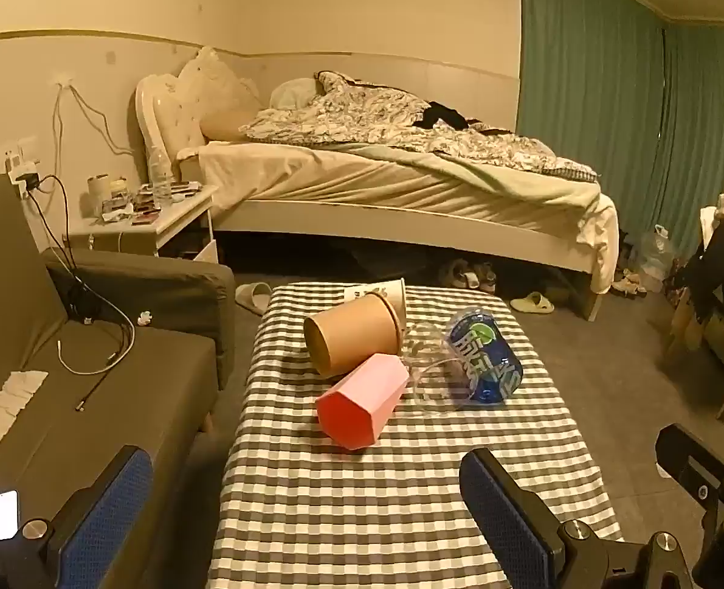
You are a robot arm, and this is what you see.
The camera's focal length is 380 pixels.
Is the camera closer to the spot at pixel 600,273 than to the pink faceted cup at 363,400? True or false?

False

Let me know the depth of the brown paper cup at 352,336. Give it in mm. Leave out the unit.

400

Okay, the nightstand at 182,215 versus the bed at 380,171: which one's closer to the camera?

nightstand

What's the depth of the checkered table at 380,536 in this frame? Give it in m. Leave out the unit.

0.266

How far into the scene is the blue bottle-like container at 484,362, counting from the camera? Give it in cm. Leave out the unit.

39.4

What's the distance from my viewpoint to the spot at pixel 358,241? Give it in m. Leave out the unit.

1.866

